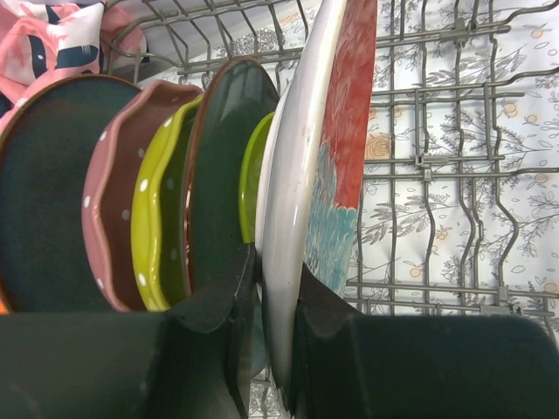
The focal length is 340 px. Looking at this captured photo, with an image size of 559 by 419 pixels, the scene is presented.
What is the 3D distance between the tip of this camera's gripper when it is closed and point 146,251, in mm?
67

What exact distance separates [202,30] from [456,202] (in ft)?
1.07

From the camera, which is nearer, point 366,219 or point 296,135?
point 296,135

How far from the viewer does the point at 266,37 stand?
0.38 meters

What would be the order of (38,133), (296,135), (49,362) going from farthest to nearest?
(38,133)
(296,135)
(49,362)

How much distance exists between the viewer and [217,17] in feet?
1.18

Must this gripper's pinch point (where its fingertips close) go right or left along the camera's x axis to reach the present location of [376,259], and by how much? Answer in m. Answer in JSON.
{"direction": "right", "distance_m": 0.098}

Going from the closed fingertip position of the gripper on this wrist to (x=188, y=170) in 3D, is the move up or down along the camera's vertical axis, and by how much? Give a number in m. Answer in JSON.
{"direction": "up", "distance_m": 0.036}

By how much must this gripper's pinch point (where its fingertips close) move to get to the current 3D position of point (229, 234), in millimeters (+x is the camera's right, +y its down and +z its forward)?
(-24, -5, 52)

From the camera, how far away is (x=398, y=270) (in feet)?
1.03

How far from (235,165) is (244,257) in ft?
0.30

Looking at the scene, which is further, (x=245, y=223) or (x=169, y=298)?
(x=245, y=223)

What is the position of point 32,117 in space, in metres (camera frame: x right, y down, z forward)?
(-0.141, -0.056, 0.199)

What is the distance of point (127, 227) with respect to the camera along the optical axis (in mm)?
191

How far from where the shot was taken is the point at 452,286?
298mm

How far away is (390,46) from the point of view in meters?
0.34

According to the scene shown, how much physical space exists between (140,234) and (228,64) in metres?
0.10

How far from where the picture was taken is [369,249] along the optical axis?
32.4 centimetres

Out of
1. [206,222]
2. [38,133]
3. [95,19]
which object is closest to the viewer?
[206,222]

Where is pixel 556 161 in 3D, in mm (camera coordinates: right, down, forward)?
(246, -45, 292)

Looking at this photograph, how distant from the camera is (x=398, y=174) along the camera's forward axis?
0.33m

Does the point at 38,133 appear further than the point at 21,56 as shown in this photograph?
No

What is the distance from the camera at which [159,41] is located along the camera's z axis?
1.307ft

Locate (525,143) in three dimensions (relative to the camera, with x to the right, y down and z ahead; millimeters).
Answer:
(224, -61, 300)

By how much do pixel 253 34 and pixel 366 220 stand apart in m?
0.24

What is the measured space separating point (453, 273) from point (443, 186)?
0.260 ft

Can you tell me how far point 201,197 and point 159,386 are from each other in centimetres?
12.7
